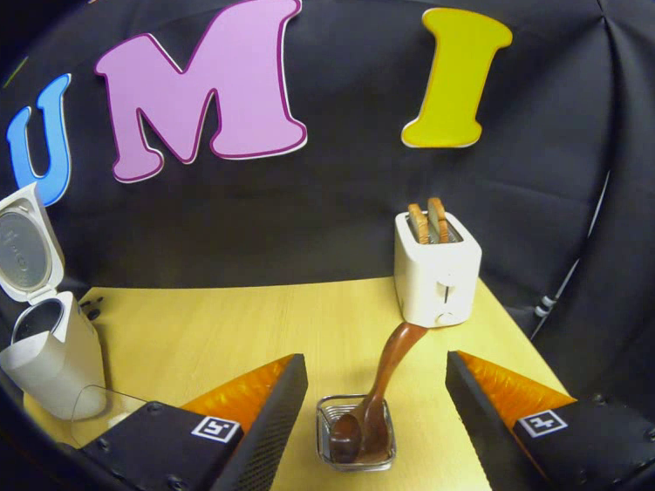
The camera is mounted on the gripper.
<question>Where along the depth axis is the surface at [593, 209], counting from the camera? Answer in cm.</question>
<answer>39.4 centimetres</answer>
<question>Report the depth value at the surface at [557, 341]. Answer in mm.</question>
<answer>481 millimetres</answer>
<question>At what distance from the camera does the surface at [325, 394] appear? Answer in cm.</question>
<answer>35.7 centimetres</answer>
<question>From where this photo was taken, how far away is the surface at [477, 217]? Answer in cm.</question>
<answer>52.1 centimetres</answer>
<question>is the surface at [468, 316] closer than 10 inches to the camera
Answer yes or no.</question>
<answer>no</answer>
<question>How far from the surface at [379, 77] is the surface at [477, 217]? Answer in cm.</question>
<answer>37.0 centimetres</answer>
